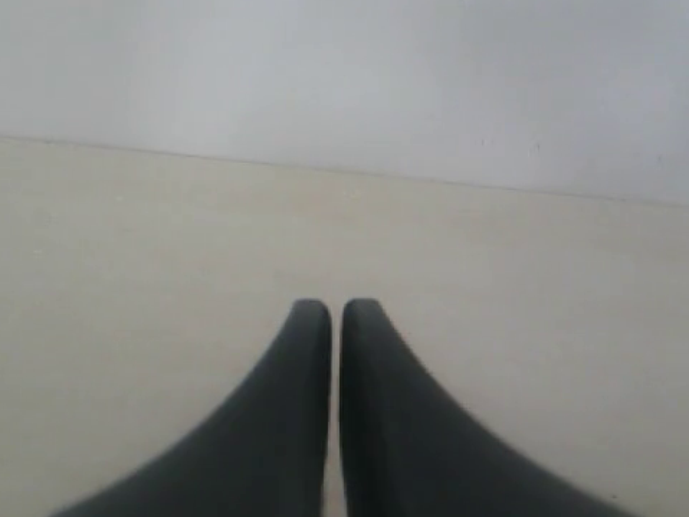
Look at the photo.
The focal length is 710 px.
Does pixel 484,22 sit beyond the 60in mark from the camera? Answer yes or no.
No

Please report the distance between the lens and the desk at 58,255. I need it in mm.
538mm

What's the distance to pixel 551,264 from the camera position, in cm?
58.2cm

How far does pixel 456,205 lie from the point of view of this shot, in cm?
66.5cm

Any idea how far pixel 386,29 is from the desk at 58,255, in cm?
33.8cm

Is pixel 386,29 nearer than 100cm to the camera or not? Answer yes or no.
Yes

